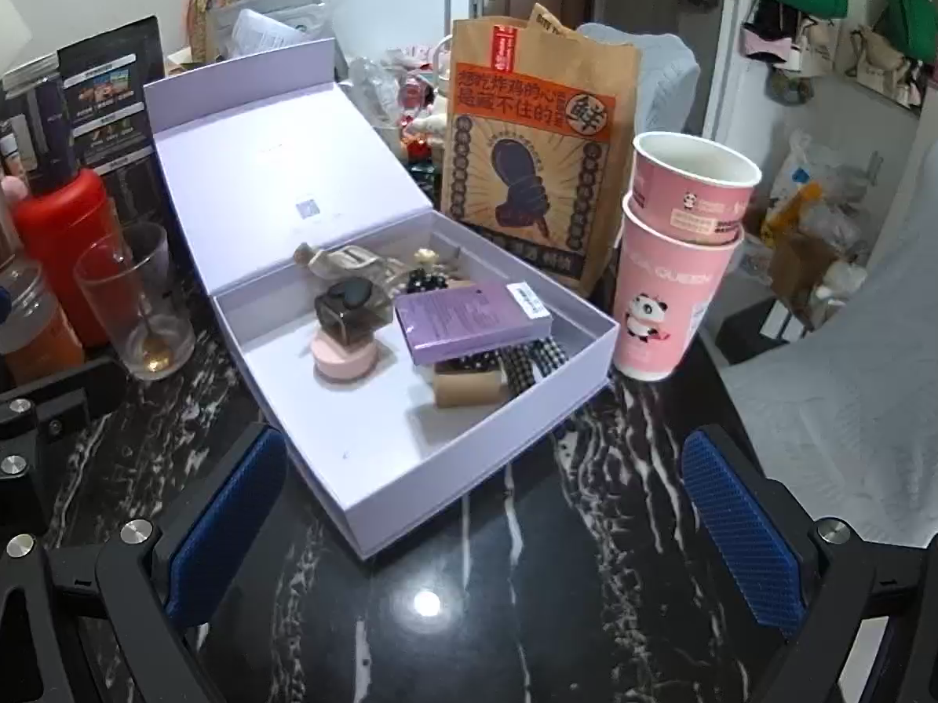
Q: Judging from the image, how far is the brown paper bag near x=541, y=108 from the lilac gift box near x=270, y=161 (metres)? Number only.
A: 0.259
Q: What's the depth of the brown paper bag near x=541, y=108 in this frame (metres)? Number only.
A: 0.362
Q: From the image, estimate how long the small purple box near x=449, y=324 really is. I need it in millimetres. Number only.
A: 90
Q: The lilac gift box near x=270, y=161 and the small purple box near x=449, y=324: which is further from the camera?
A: lilac gift box
